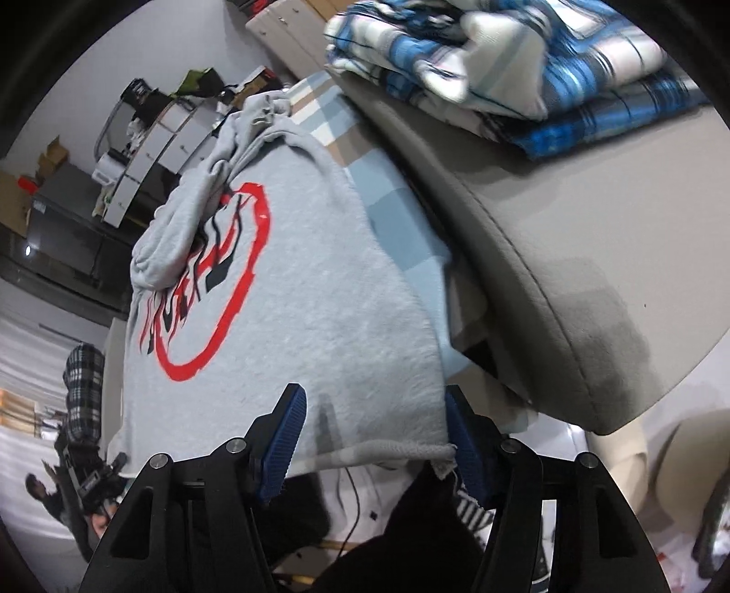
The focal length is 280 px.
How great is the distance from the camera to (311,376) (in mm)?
152

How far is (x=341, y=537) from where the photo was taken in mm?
487

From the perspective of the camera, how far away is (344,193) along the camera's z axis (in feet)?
0.605

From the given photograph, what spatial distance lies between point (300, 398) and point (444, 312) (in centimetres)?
7.8

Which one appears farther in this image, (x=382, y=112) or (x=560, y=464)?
(x=382, y=112)

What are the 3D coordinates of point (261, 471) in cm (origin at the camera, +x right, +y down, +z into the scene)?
(-3.1, 4.3, 6.6)

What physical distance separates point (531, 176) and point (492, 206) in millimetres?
19

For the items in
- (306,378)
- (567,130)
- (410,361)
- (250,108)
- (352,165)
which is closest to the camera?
(567,130)

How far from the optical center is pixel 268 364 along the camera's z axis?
0.175 metres

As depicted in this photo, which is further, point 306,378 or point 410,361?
point 306,378

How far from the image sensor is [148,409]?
28.1cm

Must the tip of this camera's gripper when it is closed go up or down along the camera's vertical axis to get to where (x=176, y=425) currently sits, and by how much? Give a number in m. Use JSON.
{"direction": "down", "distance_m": 0.077}

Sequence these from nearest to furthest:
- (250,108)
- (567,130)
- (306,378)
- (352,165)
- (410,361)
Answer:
(567,130), (410,361), (306,378), (352,165), (250,108)

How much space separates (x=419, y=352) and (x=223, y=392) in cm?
16.4

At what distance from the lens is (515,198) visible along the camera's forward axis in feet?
0.252

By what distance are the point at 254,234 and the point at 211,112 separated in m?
1.579

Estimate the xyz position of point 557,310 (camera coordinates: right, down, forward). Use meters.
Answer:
(0.049, -0.002, 0.063)

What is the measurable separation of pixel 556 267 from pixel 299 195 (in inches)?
8.55

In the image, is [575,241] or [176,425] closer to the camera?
[575,241]

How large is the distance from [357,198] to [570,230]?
0.143 m

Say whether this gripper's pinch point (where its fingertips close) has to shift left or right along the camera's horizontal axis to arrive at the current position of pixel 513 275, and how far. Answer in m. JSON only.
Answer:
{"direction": "right", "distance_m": 0.043}

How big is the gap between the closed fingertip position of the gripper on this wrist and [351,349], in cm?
2.7

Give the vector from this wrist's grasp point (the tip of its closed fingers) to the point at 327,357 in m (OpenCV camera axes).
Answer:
(-0.025, -0.015, 0.021)

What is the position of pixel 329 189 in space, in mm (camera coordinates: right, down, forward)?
(-34, -101, 204)

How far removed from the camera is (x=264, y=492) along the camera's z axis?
2.43 inches

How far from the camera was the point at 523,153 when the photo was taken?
78mm

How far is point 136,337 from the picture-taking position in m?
0.385
